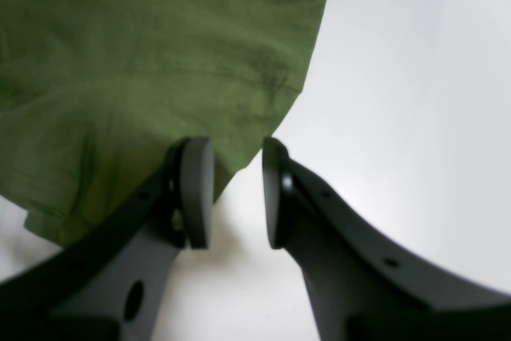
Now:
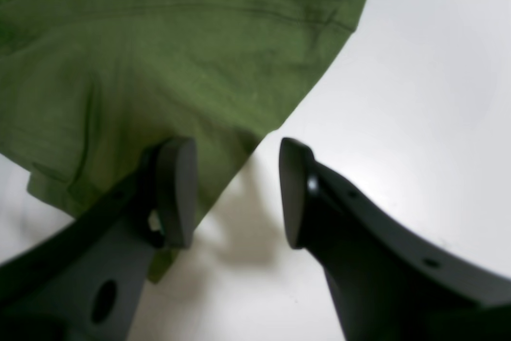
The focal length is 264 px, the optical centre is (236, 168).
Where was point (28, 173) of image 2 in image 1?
[25, 211]
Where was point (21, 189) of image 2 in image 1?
[16, 226]
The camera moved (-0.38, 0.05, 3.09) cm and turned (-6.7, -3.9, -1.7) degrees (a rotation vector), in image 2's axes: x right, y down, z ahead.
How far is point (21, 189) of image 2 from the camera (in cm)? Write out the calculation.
Match in image 1: (16, 226)
Lens distortion: small
Corrected for the turn = (16, 226) rotated by (6.7, 3.9, 1.7) degrees = (47, 186)
Parallax in x = 47 - 21 = 26 px
Pixels from centre = 47 - 236 = -189 px
Depth = (focal length × move right - pixels from centre × move ahead) / parallax = (264 × (-0.38) - (-189) × 3.09) / 26 = (-100.32 - (-584.01)) / 26 = 483.69 / 26 = 18.6 cm
